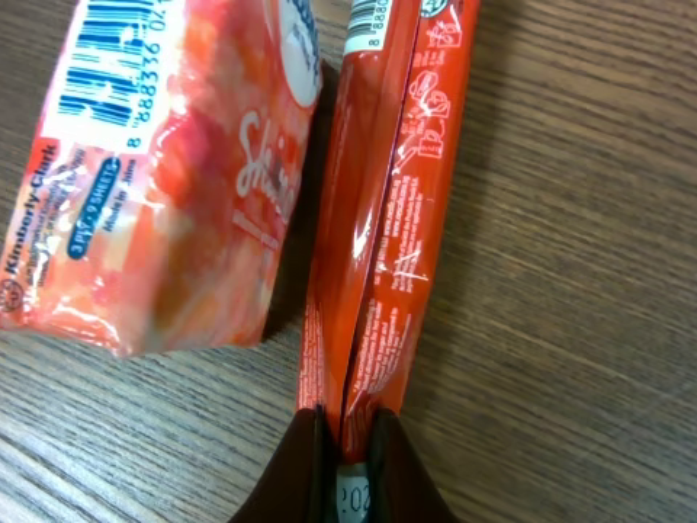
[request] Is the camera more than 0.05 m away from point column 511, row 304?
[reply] Yes
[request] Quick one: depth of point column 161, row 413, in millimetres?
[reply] Approximately 111 mm
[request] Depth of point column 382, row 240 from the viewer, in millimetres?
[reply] Approximately 94 mm
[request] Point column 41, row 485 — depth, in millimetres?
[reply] Approximately 112 mm
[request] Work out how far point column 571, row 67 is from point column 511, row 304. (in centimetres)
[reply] Approximately 5.7 cm
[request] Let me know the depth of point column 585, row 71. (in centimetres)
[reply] Approximately 10.9 cm
